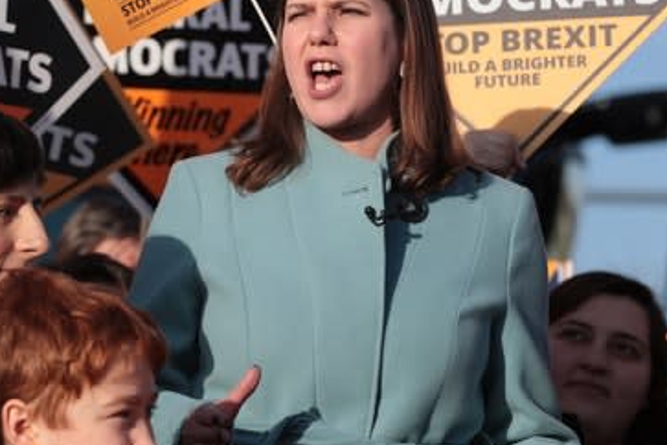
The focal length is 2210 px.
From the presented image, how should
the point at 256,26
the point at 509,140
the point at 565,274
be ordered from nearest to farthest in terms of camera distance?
the point at 509,140
the point at 256,26
the point at 565,274

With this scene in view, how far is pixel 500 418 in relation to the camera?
416 centimetres

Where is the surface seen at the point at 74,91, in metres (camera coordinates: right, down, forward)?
(-0.66, -0.33, 5.59)

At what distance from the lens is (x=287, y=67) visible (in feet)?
13.6

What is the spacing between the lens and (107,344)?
3.59 meters

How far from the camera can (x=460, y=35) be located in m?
5.85

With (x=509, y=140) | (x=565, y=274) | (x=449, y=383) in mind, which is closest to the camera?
(x=449, y=383)

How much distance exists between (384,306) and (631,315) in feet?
5.83

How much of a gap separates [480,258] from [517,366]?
214mm

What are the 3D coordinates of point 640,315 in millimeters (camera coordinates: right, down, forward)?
(791, 239, 5689)

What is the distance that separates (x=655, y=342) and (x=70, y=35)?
1.69 metres

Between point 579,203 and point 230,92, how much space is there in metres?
12.2

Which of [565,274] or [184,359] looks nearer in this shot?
[184,359]

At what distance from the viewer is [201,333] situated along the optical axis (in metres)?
4.06

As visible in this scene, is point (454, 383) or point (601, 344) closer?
point (454, 383)

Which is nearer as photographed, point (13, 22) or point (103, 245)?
point (13, 22)

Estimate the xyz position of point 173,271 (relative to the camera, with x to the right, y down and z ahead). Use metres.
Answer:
(-0.29, 0.09, 4.04)

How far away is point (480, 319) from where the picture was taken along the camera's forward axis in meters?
4.07

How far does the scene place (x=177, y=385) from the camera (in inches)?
157

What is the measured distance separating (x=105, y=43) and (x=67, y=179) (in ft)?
1.51

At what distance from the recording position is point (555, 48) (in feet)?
18.9

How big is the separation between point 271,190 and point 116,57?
2.48 meters

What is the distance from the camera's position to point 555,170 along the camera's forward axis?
14.7 m
